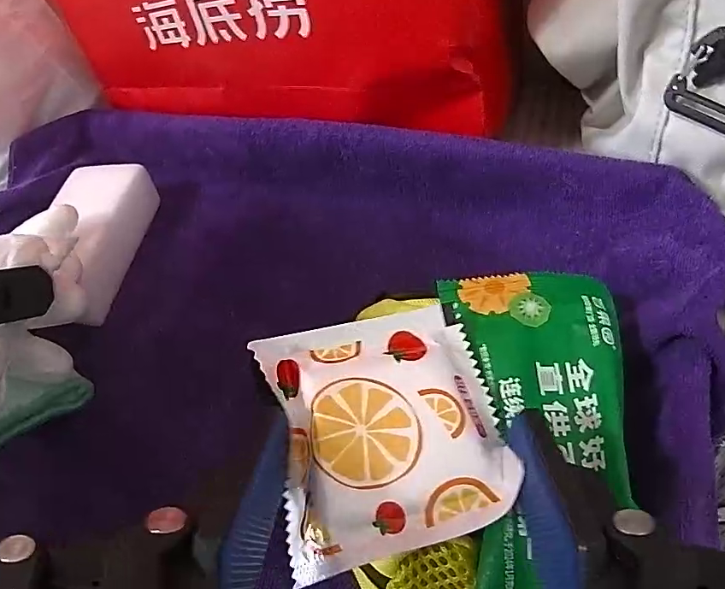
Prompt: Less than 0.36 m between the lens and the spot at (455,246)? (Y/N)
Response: Y

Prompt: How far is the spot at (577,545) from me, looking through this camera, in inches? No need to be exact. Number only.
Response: 3

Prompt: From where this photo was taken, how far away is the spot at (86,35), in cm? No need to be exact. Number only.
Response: 24

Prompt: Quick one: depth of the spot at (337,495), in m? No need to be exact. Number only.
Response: 0.12

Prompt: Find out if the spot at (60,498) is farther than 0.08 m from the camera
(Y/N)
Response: Y

